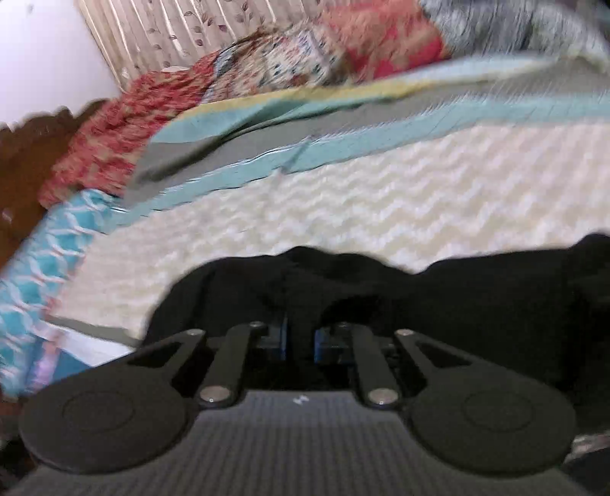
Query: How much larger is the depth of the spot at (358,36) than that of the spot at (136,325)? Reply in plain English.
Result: Close to 21.1 cm.
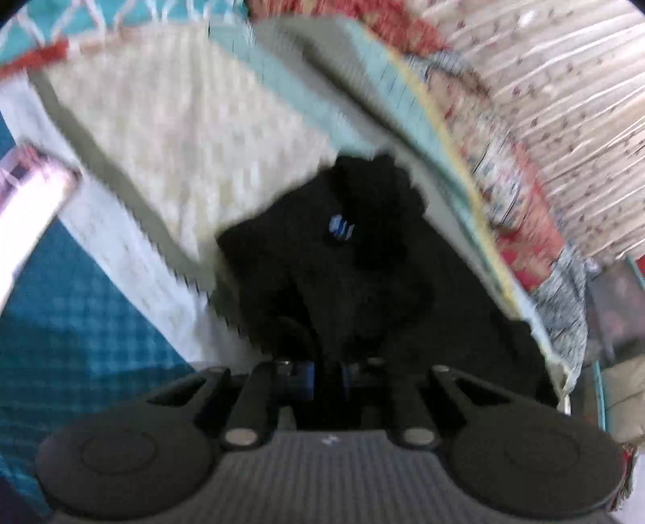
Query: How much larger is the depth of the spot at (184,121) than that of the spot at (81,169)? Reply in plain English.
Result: Close to 6.8 cm.
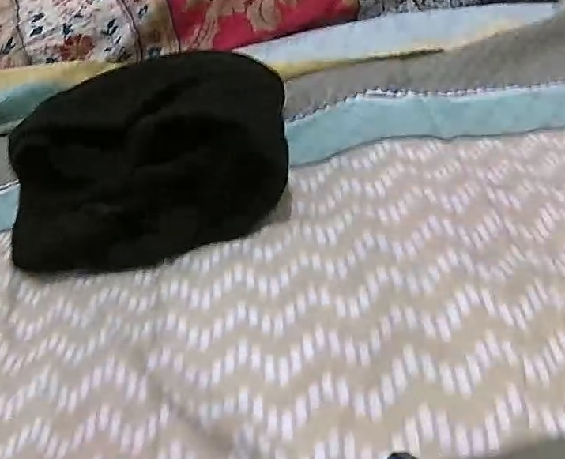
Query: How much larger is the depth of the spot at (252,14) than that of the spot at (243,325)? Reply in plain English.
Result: Close to 35.3 cm.
